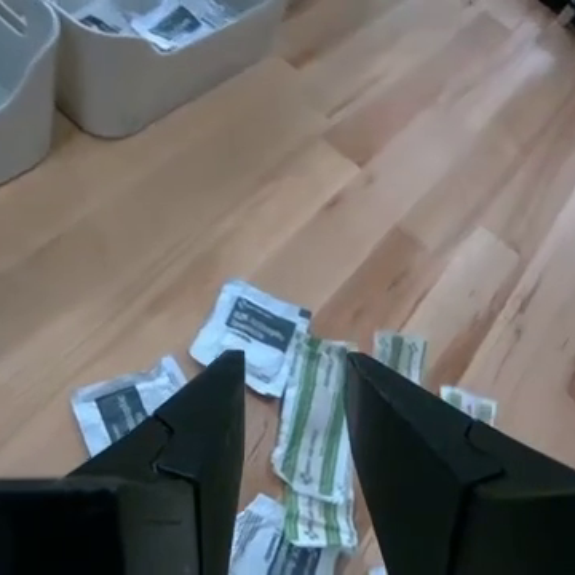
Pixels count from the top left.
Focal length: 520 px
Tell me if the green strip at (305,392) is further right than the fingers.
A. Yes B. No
A
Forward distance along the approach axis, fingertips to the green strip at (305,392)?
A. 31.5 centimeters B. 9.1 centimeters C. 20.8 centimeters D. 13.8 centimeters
D
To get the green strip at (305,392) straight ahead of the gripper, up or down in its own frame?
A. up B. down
B
